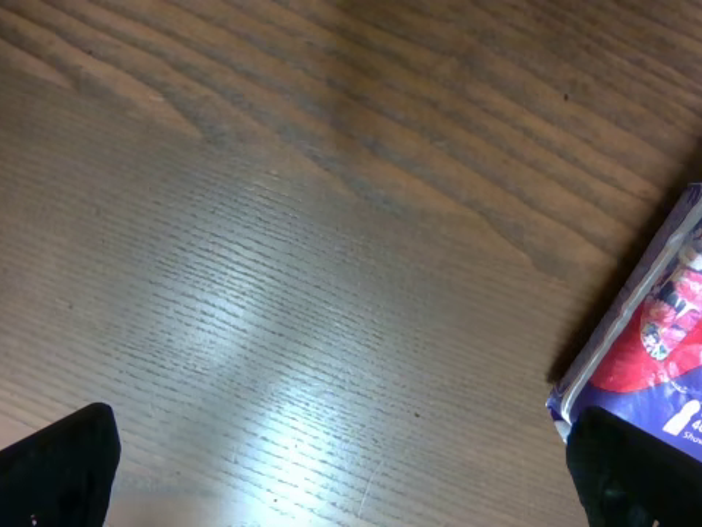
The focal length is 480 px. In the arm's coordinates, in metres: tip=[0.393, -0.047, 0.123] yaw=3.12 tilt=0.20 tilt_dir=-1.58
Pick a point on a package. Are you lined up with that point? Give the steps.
Package: pixel (689, 365)
Spot straight below the gripper: (338, 263)
Gap right in the image ≈ 0.133 m
Gap up in the image ≈ -0.023 m
Image right, in the arm's axes = (cos(yaw), sin(yaw)) = (cos(3.12), sin(3.12)) = (-1.000, 0.022)
Image up, in the arm's axes = (-sin(yaw), cos(yaw)) = (-0.022, -1.000)
Move = gap right * image right + gap up * image up = 0.133 * (-1.000, 0.022) + (-0.023) * (-0.022, -1.000) = (-0.132, 0.026) m
Target = tip + move = (0.393, -0.047) + (-0.132, 0.026) = (0.261, -0.021) m
Length of the move = sqrt((-0.132)^2 + 0.026^2) = 0.135 m
Lined up (within 0.02 m)? 0.135 >= 0.02, so no
